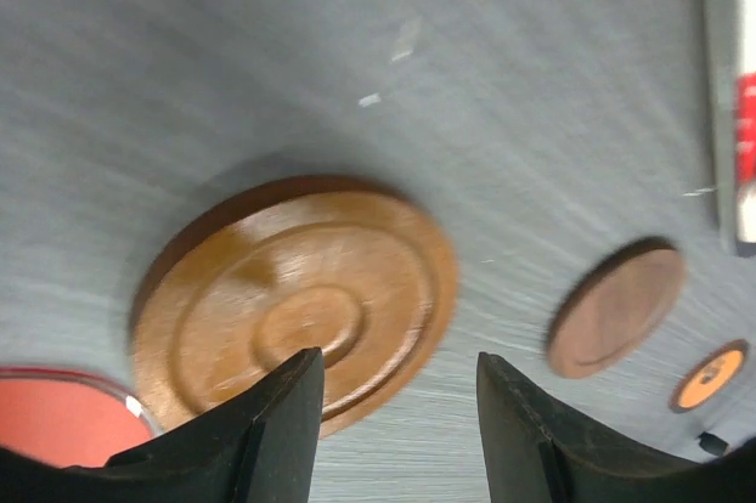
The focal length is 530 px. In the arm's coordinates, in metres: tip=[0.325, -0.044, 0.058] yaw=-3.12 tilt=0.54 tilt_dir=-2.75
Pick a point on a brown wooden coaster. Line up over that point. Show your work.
Brown wooden coaster: at (311, 264)
Spot straight below the gripper: (344, 289)
Offset right in the image ~ -0.010 m
Offset up in the image ~ 0.014 m
Image right, in the arm's axes = (cos(yaw), sin(yaw)) = (cos(-3.12), sin(-3.12)) = (-1.000, -0.022)
Image up, in the arm's axes = (-sin(yaw), cos(yaw)) = (0.022, -1.000)
Move = offset right * image right + offset up * image up = -0.010 * (-1.000, -0.022) + 0.014 * (0.022, -1.000) = (0.010, -0.014) m
Goal = tip + move = (0.325, -0.044) + (0.010, -0.014) = (0.335, -0.058) m
Distance to move = sqrt(0.010**2 + (-0.014)**2) = 0.017 m
Lined up to begin with (within 0.02 m)? 0.017 < 0.02, so yes
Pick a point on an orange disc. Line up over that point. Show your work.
Orange disc: at (720, 367)
Spot straight below the gripper: (344, 289)
Offset right in the image ~ 0.324 m
Offset up in the image ~ -0.211 m
Image right, in the arm's axes = (cos(yaw), sin(yaw)) = (cos(-3.12), sin(-3.12)) = (-1.000, -0.022)
Image up, in the arm's axes = (-sin(yaw), cos(yaw)) = (0.022, -1.000)
Move = offset right * image right + offset up * image up = 0.324 * (-1.000, -0.022) + (-0.211) * (0.022, -1.000) = (-0.329, 0.204) m
Goal = tip + move = (0.325, -0.044) + (-0.329, 0.204) = (-0.004, 0.160) m
Distance to move = sqrt((-0.329)**2 + 0.204**2) = 0.387 m
Lined up to begin with (within 0.02 m)? 0.387 >= 0.02, so no
